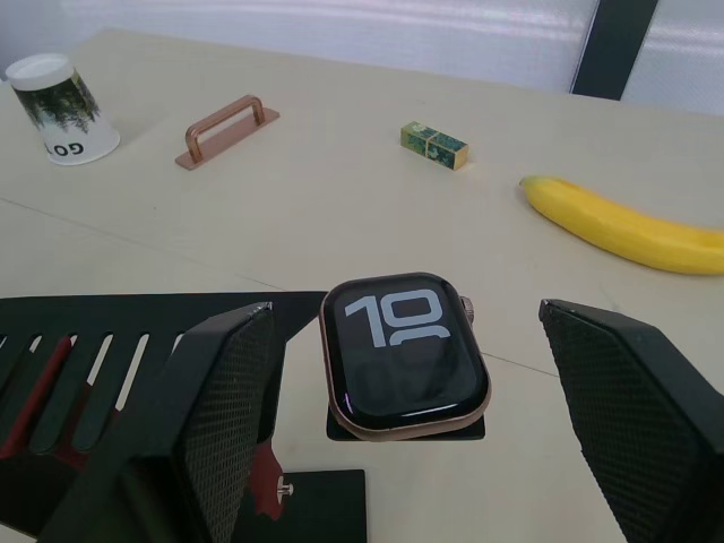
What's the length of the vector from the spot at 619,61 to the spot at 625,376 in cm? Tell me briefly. Around 69.3cm.
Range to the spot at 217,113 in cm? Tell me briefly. The camera is 45.9cm from the spot at 217,113.
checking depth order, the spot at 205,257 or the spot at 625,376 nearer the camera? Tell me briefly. It's the spot at 625,376.
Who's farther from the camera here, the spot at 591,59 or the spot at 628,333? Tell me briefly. I think the spot at 591,59.
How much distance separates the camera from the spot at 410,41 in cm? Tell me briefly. It's roughly 69.8cm from the lens.
